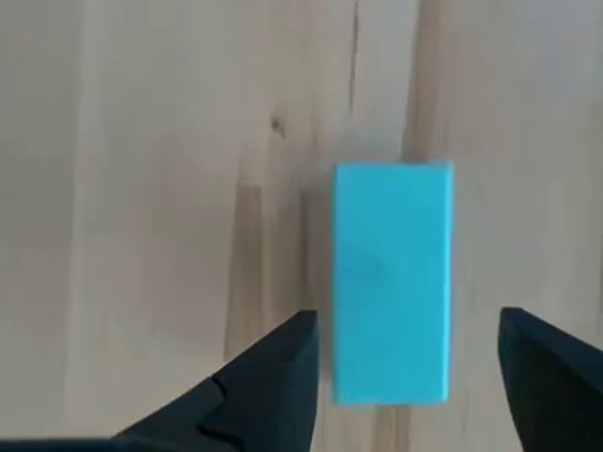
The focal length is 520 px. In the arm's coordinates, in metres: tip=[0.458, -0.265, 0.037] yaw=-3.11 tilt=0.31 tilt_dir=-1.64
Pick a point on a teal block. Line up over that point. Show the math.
Teal block: pixel (389, 279)
Where the gripper would land: (404, 308)
Offset right in the image ≈ -0.004 m
Offset up in the image ≈ 0.007 m
Image right, in the arm's axes = (cos(yaw), sin(yaw)) = (cos(-3.11), sin(-3.11)) = (-1.000, -0.032)
Image up, in the arm's axes = (-sin(yaw), cos(yaw)) = (0.032, -1.000)
Move = offset right × image right + offset up × image up = -0.004 × (-1.000, -0.032) + 0.007 × (0.032, -1.000) = (0.004, -0.007) m
Target = tip + move = (0.458, -0.265) + (0.004, -0.007) = (0.462, -0.272) m
Length of the move = √(0.004² + (-0.007)²) = 0.008 m
Lined up already (within 0.02 m)? 0.008 < 0.02, so yes
